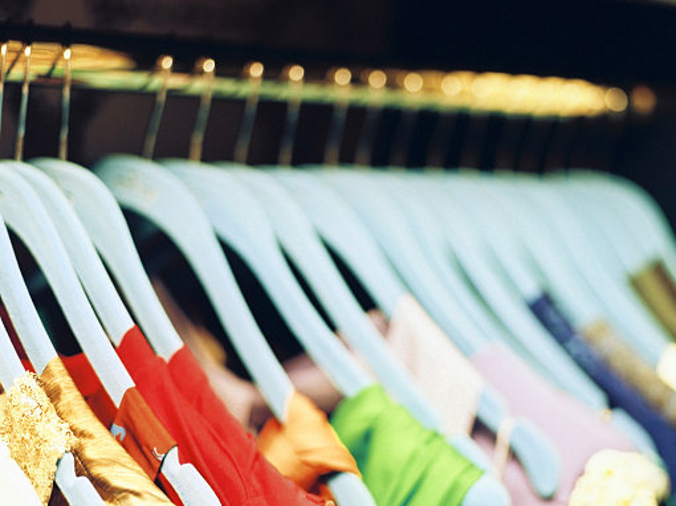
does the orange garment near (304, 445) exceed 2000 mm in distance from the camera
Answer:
no
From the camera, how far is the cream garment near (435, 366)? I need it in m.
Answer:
0.978
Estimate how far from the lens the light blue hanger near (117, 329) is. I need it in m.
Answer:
0.877
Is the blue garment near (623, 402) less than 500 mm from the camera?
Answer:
no
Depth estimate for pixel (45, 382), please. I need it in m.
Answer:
0.842
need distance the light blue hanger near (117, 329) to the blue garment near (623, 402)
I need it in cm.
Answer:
34.8
